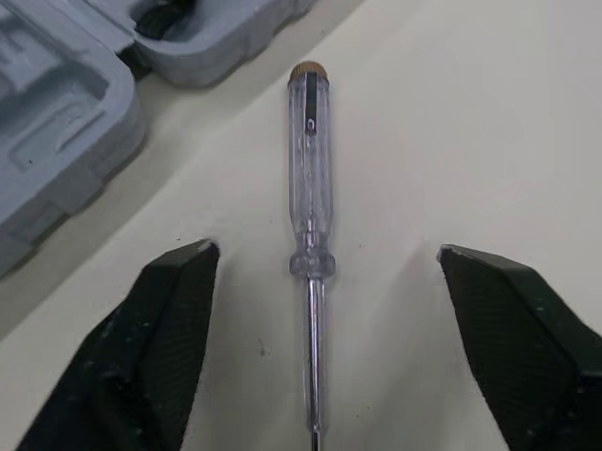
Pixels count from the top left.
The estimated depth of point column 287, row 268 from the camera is 0.107 meters.
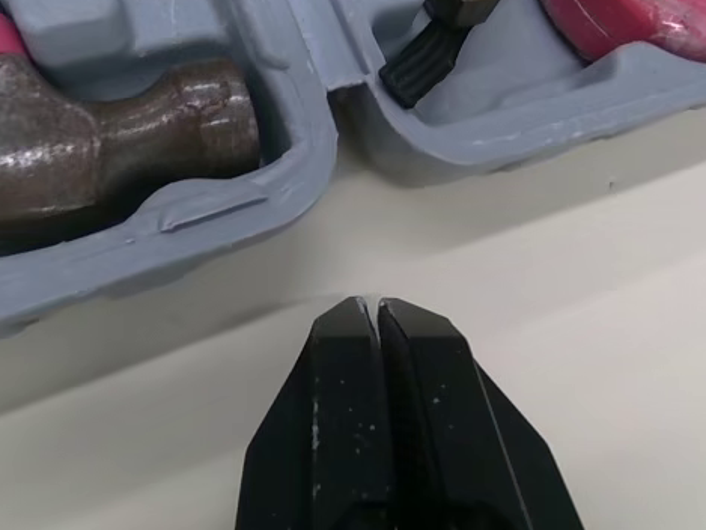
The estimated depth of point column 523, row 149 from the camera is 0.100 meters.
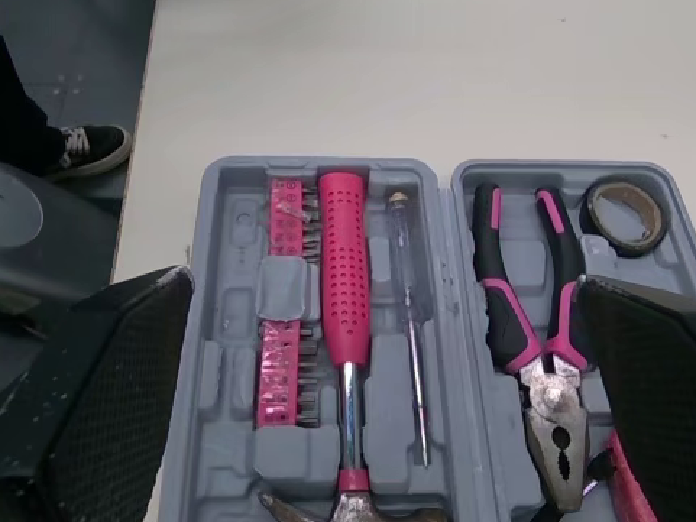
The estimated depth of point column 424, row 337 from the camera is 0.254 meters.
